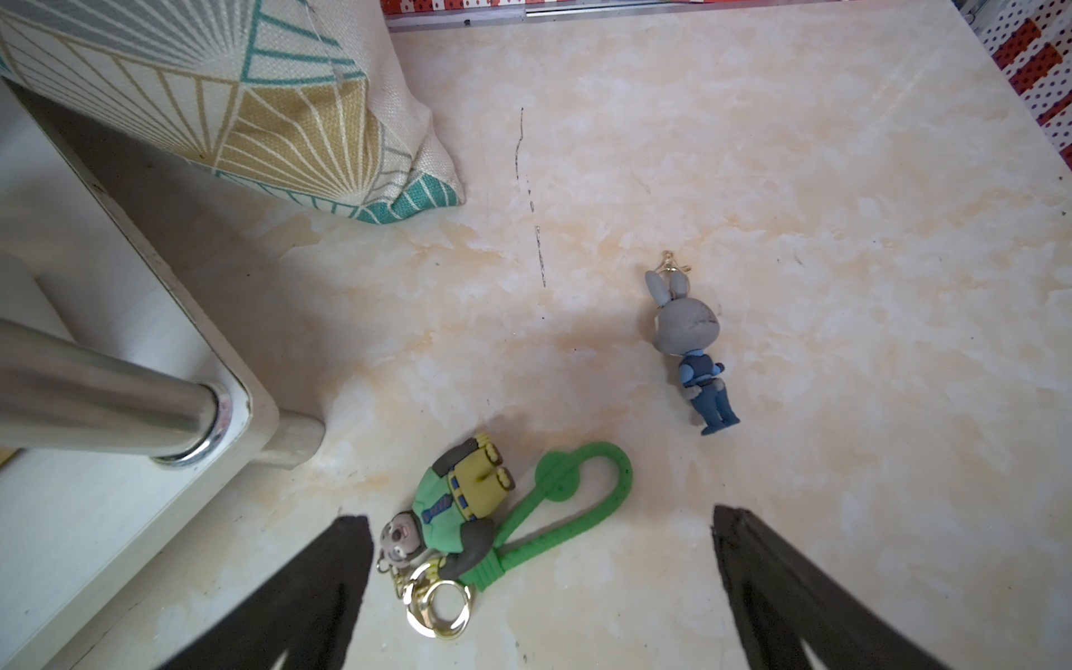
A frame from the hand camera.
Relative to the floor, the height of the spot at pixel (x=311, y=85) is 9.3 centimeters.
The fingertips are 9.7 centimeters off the floor.
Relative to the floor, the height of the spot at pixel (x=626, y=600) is 0.0 centimeters.
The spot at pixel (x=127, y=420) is 9.3 centimeters above the floor.
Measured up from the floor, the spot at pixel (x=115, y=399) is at 9.9 centimeters.
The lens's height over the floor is 20.5 centimeters.
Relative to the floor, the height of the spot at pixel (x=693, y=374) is 2.0 centimeters.
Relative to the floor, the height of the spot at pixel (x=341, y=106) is 8.0 centimeters.
